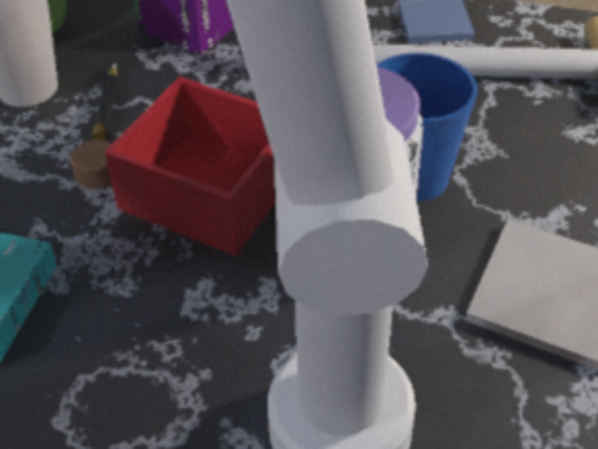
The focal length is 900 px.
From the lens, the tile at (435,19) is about 32 inches away.
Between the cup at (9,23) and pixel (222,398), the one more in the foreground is pixel (222,398).
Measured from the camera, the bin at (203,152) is 28 inches away.
